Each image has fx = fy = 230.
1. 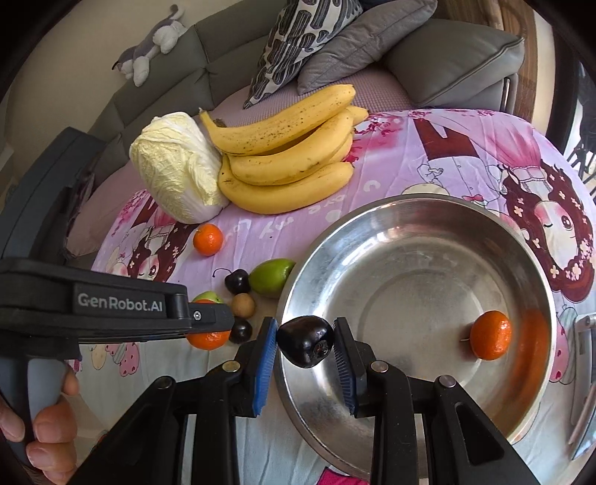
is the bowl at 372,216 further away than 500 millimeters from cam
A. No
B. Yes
A.

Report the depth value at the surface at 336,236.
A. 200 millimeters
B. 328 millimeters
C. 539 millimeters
A.

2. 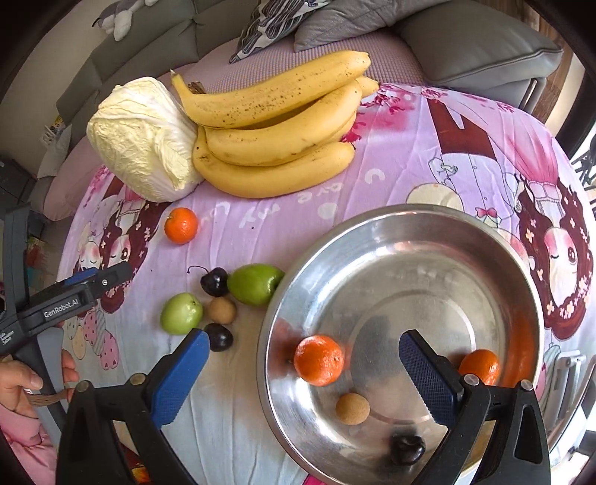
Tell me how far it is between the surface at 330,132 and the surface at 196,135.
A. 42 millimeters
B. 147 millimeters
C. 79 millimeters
B.

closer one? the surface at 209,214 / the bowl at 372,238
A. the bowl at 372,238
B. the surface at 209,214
A.

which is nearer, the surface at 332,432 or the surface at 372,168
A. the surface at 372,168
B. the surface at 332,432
B.

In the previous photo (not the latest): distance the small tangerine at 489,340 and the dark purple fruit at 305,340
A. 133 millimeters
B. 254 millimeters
A.

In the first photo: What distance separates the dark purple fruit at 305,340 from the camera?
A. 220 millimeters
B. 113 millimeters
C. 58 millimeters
B.

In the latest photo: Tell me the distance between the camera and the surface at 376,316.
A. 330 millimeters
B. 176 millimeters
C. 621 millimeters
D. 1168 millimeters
B.

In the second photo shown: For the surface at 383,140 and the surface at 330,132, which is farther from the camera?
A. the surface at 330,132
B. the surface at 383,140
B.

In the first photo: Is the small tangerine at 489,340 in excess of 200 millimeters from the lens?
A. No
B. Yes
A.

